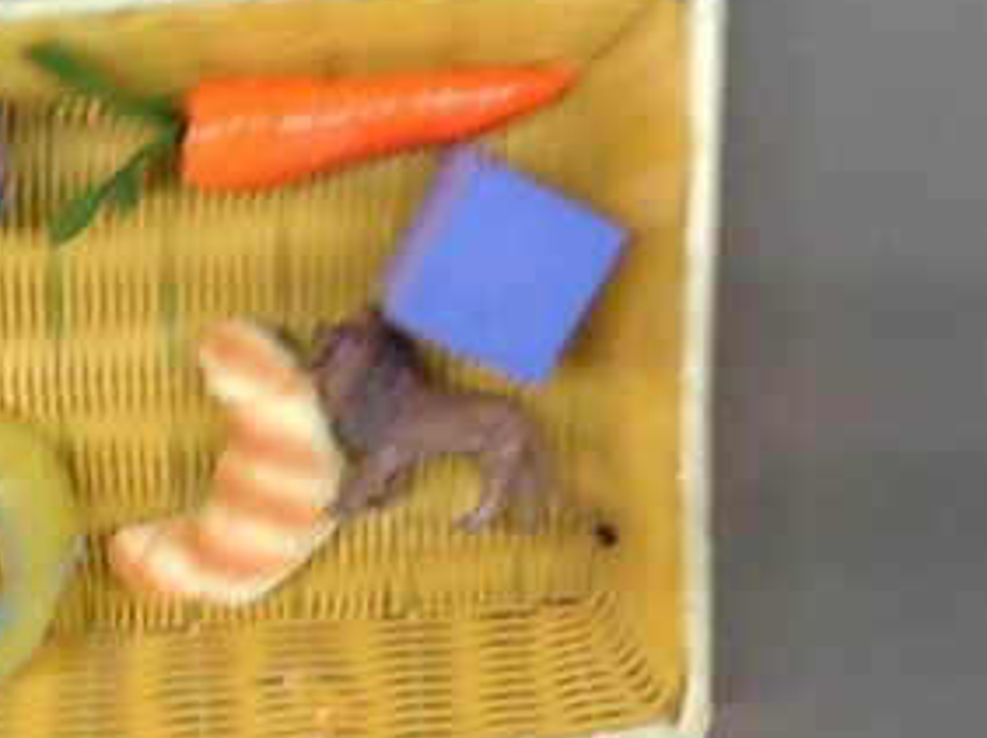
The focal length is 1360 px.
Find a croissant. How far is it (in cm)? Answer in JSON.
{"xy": [222, 550], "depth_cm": 51.7}
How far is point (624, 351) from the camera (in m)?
0.50
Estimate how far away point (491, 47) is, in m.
0.48
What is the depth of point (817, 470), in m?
0.54
